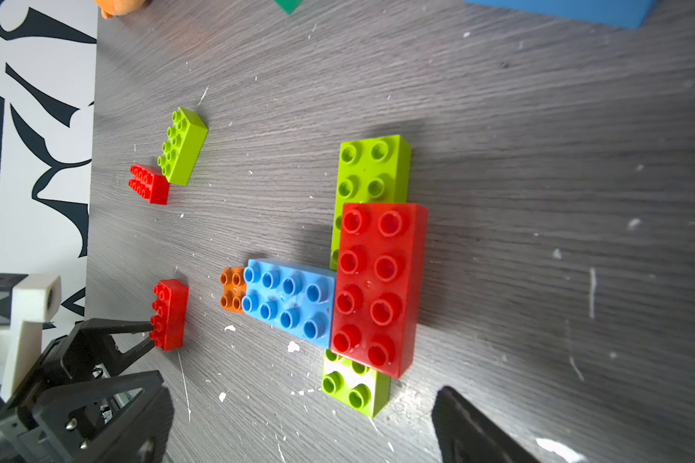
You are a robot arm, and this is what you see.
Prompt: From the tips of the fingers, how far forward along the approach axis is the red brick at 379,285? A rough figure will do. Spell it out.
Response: Three centimetres

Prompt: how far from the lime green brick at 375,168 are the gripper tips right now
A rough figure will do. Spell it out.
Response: Ten centimetres

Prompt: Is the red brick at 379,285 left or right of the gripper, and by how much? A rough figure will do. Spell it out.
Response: Right three centimetres

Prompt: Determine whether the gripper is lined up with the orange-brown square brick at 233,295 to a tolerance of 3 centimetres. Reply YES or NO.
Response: NO

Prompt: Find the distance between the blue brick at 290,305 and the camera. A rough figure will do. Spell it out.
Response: Fourteen centimetres

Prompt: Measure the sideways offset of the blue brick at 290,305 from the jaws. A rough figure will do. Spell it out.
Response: Left one centimetre

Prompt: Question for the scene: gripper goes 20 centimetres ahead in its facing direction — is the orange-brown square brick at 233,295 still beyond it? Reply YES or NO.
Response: NO

